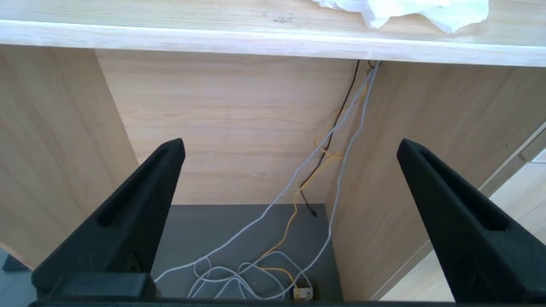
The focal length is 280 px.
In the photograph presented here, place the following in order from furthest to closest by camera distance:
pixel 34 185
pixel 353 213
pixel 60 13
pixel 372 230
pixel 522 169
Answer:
pixel 353 213 > pixel 372 230 > pixel 34 185 > pixel 522 169 > pixel 60 13

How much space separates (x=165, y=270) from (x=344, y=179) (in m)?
0.72

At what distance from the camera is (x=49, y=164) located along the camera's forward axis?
0.54 meters

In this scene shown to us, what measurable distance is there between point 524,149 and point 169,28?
44.8cm

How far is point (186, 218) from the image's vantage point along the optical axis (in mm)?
1143

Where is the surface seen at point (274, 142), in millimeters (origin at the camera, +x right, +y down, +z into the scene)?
(15, -67, 960)

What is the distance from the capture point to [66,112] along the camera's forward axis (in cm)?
60.7

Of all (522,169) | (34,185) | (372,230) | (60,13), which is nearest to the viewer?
(60,13)

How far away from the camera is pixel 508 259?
0.07 meters

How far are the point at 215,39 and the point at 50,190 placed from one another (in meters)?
0.54

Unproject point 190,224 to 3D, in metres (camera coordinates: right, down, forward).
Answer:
(-0.316, 0.248, 1.132)

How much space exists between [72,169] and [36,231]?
145 millimetres

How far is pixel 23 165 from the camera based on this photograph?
1.607ft

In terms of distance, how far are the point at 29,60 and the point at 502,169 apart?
0.80 metres

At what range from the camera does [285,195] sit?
3.870 feet

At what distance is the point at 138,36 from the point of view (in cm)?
20.2

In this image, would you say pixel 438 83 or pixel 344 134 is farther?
pixel 344 134

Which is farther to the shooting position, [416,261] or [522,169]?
[416,261]

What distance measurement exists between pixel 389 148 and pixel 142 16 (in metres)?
0.62

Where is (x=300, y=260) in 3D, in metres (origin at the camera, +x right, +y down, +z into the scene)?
(0.118, 0.373, 1.078)

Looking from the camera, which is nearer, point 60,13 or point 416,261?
point 60,13

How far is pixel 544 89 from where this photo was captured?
339 mm

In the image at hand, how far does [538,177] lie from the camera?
39.4 cm
